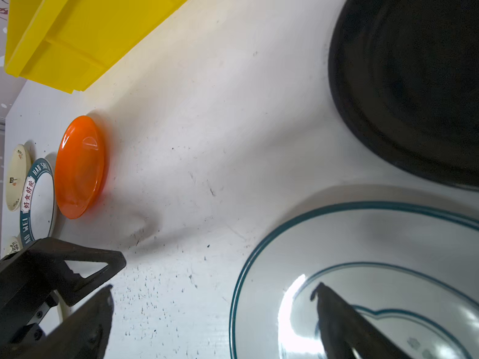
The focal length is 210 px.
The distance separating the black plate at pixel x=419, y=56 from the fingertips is 17.0 centimeters.
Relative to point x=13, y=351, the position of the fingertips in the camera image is higher.
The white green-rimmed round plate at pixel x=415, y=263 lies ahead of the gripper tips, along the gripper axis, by 2.1 centimeters.
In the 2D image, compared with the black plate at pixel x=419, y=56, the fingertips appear lower.
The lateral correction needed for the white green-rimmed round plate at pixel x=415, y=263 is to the right.
